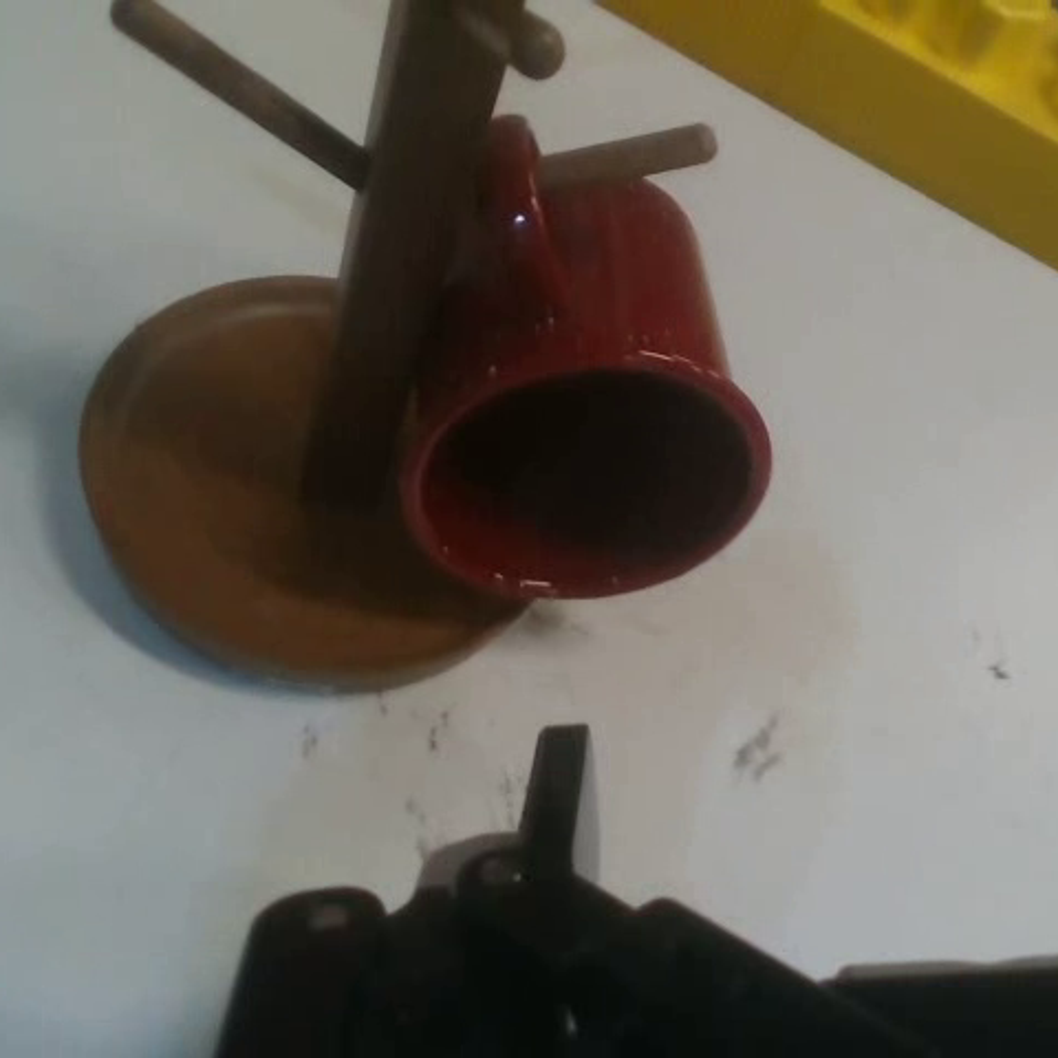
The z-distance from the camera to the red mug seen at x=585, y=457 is 40.8 centimeters.
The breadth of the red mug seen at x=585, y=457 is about 8.9 centimeters.
